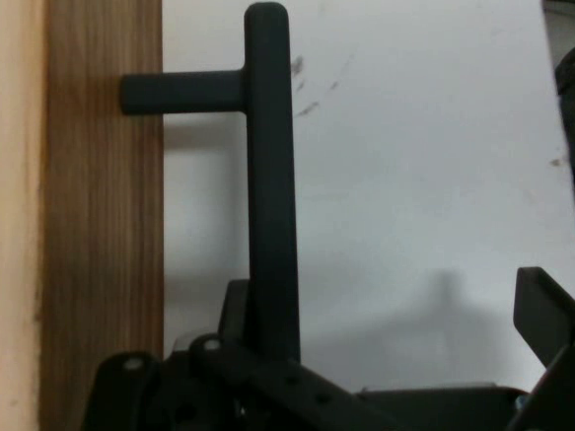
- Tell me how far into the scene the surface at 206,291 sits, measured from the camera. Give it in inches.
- 9.4 inches
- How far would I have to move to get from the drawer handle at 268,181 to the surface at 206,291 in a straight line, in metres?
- 0.074 metres
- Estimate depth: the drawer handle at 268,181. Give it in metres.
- 0.183 metres
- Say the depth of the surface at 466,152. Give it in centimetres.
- 24.7 centimetres
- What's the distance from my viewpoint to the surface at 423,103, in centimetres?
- 25.1 centimetres
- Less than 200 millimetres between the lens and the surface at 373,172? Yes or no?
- no
